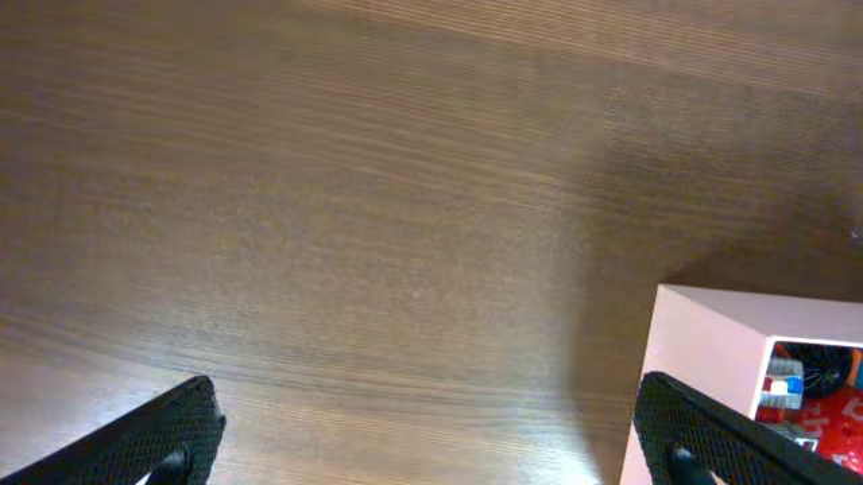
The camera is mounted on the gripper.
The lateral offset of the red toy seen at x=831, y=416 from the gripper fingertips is 25 cm to the right.
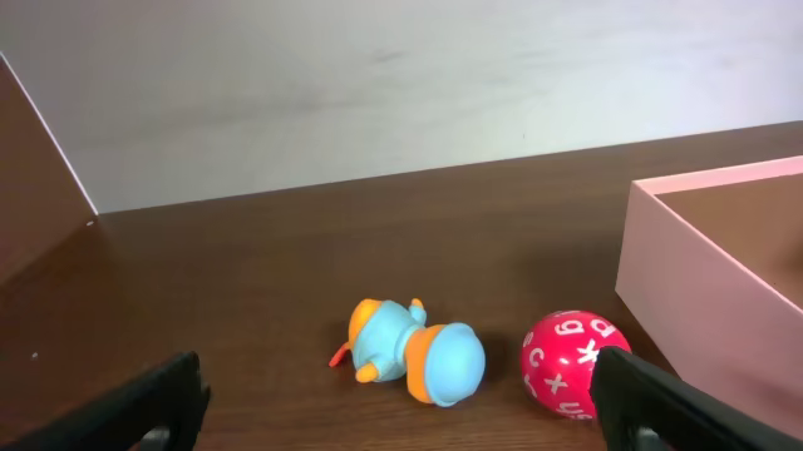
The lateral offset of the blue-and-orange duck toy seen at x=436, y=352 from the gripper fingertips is 2 cm to the right.
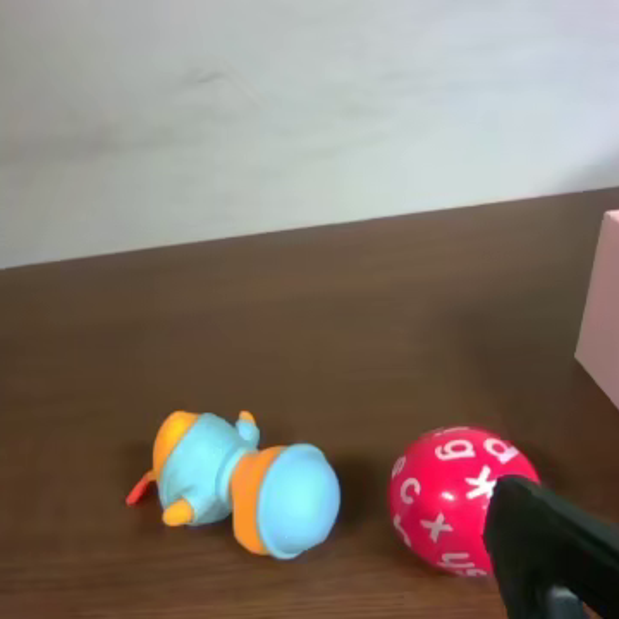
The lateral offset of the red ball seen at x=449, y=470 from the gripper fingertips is 9 cm to the right.
